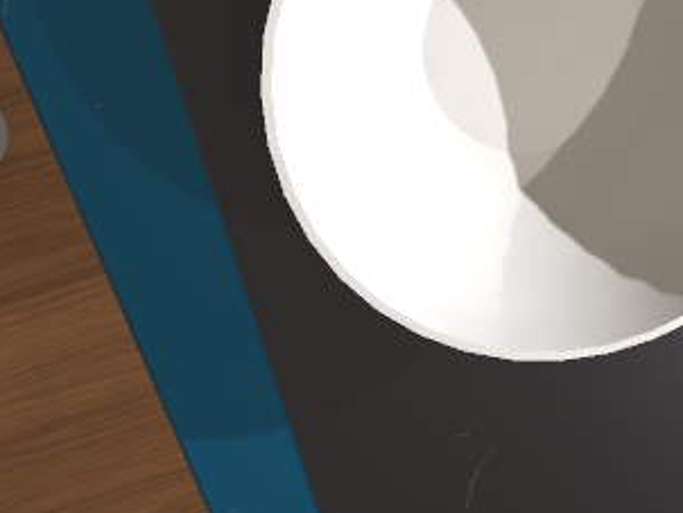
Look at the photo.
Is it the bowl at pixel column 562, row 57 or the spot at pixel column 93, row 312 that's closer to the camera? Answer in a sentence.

In the comparison between the bowl at pixel column 562, row 57 and the spot at pixel column 93, row 312, the closer to the camera is the bowl at pixel column 562, row 57.

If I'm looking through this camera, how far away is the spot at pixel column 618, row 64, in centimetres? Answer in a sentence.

From the viewpoint of this photo, the spot at pixel column 618, row 64 is 40.1cm away.

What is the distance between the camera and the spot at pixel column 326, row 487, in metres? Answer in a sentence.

Looking through the camera, the spot at pixel column 326, row 487 is about 0.456m away.

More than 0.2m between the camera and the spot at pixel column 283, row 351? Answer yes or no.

Yes

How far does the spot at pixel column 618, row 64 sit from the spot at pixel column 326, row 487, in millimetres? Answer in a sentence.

A string stretched from the spot at pixel column 326, row 487 to the spot at pixel column 618, row 64 would measure 187mm.

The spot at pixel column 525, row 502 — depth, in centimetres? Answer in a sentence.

Relative to the camera, the spot at pixel column 525, row 502 sits at a depth of 46.7cm.

